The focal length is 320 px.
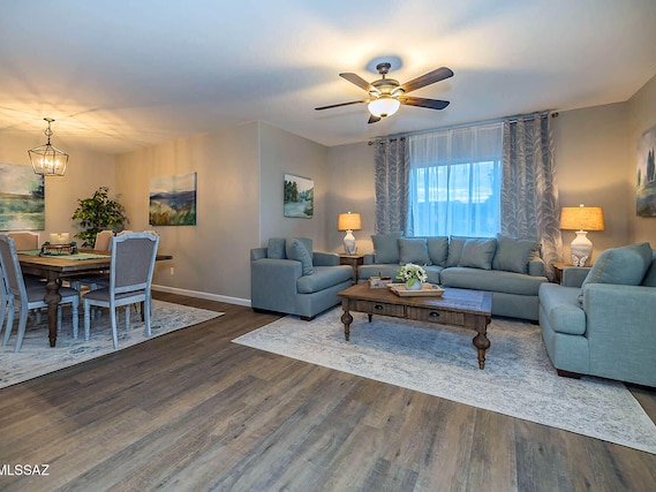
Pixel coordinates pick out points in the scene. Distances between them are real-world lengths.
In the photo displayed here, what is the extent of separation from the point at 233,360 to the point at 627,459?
97.5 inches

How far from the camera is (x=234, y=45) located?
2475mm

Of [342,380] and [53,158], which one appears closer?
[342,380]

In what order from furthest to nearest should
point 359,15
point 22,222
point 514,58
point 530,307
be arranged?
point 22,222 > point 530,307 > point 514,58 > point 359,15

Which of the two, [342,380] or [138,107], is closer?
[342,380]

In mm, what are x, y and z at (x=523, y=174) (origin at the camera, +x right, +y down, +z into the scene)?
(2579, -947, 4328)

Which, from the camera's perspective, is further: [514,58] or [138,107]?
[138,107]

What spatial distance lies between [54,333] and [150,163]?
11.5ft

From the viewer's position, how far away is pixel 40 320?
3.57m

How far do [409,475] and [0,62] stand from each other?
4.23 meters

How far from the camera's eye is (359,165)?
566 cm

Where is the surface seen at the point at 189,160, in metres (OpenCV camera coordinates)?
(-2.18, -1.34, 4.98)

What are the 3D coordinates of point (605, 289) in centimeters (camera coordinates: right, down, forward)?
(189, 30, 225)

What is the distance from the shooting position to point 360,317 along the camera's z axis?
12.8 feet

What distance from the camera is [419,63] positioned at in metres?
2.86

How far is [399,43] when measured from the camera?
2510 millimetres

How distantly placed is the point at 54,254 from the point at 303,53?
348cm

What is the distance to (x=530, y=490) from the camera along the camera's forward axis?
4.55 feet

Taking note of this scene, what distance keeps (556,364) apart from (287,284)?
262 cm

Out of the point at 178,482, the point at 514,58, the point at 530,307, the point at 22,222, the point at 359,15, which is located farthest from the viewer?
the point at 22,222

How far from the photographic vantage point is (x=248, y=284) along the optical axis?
446 cm

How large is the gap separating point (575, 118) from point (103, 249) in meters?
6.52

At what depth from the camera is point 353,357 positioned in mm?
2733
